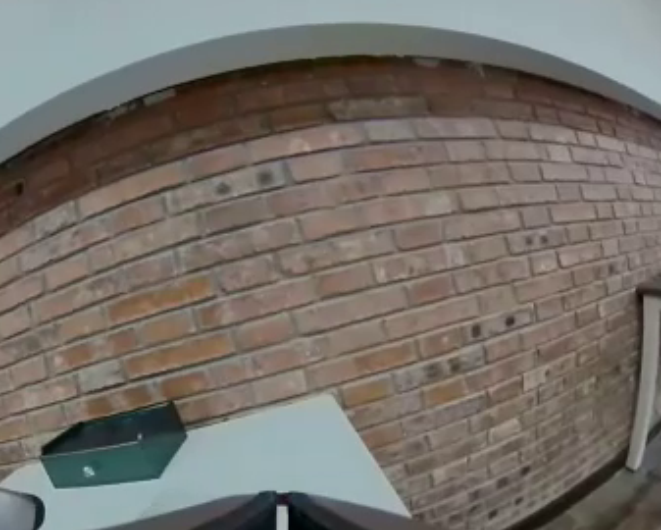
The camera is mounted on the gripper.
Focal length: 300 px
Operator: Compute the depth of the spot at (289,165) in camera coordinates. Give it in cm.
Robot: 61.1 centimeters
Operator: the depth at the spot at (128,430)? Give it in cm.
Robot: 42.3 centimeters
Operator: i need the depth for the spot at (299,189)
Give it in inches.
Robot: 24.0 inches
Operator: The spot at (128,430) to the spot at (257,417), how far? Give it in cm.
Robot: 26.4 centimeters
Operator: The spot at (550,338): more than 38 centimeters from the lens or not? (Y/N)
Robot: Y
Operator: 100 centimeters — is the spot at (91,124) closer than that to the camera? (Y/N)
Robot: Y
